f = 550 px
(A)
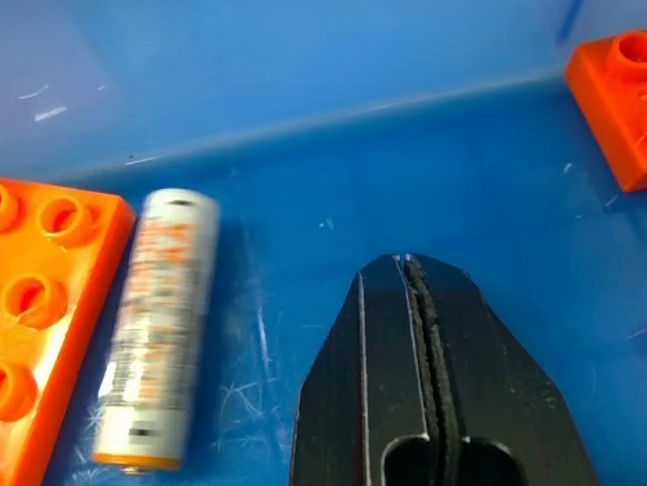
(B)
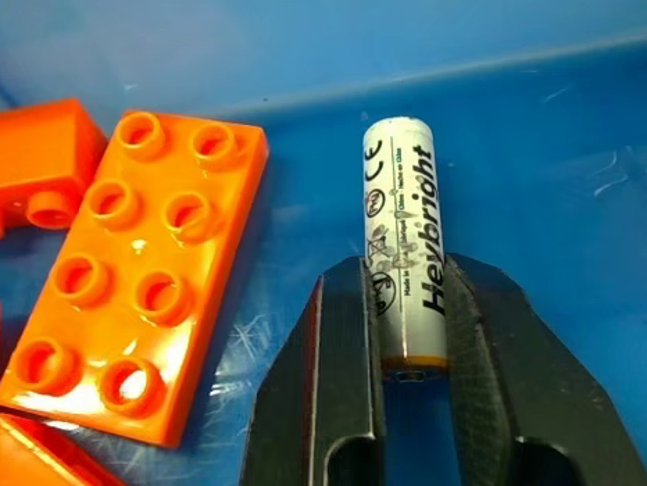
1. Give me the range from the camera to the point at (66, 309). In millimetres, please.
roughly 96mm
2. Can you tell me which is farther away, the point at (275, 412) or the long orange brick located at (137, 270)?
the long orange brick located at (137, 270)
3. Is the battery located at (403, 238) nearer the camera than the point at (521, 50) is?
yes
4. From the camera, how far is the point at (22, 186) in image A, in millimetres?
roughly 108mm
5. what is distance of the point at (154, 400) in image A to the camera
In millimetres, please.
roughly 92mm
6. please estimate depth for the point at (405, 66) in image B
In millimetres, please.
roughly 123mm
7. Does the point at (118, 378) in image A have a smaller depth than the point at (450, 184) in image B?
yes
